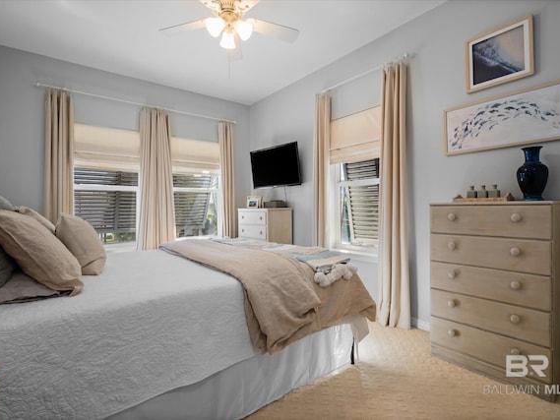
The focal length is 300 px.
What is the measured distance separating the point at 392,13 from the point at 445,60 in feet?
2.09

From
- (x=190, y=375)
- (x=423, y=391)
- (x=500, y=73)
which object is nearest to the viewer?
(x=190, y=375)

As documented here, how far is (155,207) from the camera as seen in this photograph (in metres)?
3.99

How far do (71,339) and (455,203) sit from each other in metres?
2.20

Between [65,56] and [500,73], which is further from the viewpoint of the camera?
[65,56]

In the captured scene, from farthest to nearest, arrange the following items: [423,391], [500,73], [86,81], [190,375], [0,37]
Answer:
1. [86,81]
2. [0,37]
3. [500,73]
4. [423,391]
5. [190,375]

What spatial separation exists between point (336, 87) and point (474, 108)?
5.17 feet

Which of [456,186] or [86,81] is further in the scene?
[86,81]

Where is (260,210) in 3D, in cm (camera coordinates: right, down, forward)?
(-25, 0, 398)

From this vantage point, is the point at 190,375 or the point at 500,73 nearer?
the point at 190,375

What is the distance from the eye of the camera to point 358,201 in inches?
135

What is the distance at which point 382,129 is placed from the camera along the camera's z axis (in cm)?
284

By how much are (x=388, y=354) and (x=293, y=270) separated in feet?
3.78

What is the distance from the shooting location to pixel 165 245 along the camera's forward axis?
8.72 feet

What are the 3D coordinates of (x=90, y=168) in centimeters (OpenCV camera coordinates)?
(-231, -50, 374)

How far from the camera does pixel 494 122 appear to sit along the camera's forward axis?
2.16 m

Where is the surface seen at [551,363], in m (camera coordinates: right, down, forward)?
(1.50, 0.85, 1.62)

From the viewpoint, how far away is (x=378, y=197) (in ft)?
10.2

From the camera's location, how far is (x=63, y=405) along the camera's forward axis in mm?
1050

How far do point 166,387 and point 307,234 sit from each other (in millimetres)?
2822

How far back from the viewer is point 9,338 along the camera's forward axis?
99 cm

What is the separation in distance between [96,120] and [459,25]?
3.88 meters

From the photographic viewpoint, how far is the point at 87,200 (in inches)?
149
